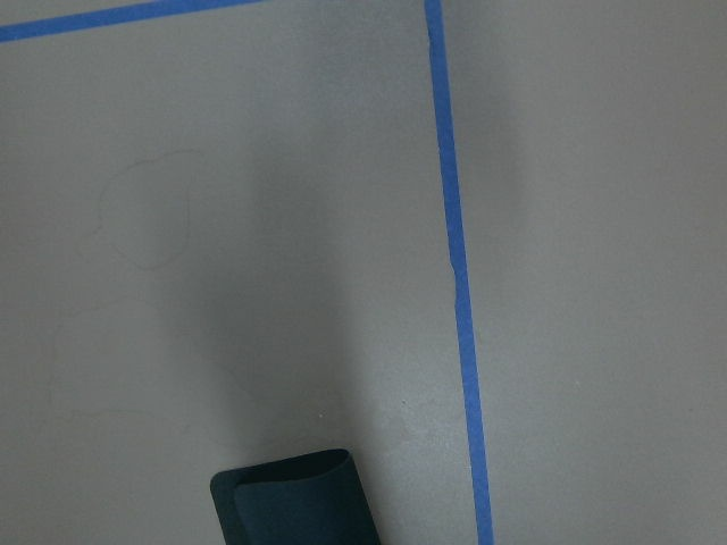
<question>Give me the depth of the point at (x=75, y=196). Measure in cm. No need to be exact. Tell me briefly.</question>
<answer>From where the picture was taken, the point at (x=75, y=196) is about 34 centimeters away.</answer>
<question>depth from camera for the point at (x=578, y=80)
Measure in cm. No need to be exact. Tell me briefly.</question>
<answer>Looking through the camera, the point at (x=578, y=80) is about 31 centimeters away.</answer>
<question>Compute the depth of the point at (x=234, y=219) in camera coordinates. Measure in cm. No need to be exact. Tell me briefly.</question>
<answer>Along the camera's viewing axis, the point at (x=234, y=219) is 34 centimeters out.</answer>
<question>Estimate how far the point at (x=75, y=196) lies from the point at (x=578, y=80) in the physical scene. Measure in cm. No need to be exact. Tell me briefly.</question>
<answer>The distance from the point at (x=578, y=80) to the point at (x=75, y=196) is 33 centimeters.</answer>
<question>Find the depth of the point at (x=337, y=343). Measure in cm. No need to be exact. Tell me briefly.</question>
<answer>The z-distance from the camera to the point at (x=337, y=343) is 34 centimeters.</answer>
